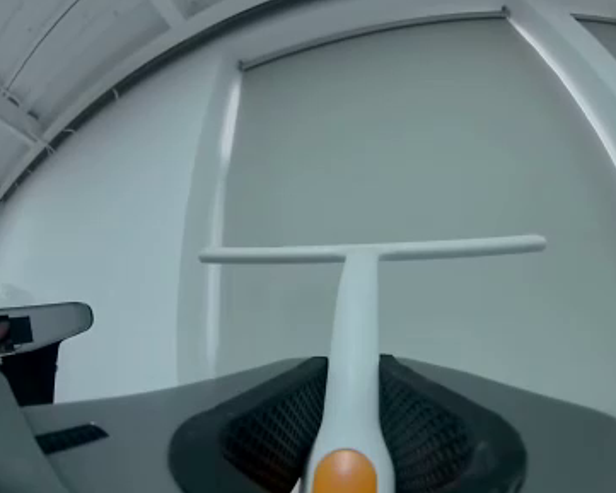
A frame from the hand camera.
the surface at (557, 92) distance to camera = 64 centimetres
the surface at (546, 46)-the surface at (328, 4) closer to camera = the surface at (546, 46)
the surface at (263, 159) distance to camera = 100 centimetres
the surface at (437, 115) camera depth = 79 centimetres
